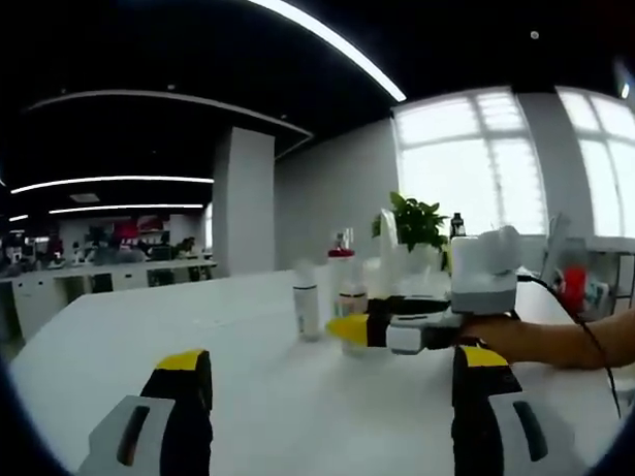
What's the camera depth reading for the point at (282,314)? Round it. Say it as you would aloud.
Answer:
Forty-three centimetres.
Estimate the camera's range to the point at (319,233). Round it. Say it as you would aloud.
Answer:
Three hundred twenty centimetres.
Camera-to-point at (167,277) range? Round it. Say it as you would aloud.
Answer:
Three hundred fifty-one centimetres.
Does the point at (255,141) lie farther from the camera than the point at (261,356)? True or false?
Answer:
True.
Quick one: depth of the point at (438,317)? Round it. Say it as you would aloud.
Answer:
Sixteen centimetres.
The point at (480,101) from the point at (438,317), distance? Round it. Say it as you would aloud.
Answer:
Two hundred eighty centimetres.
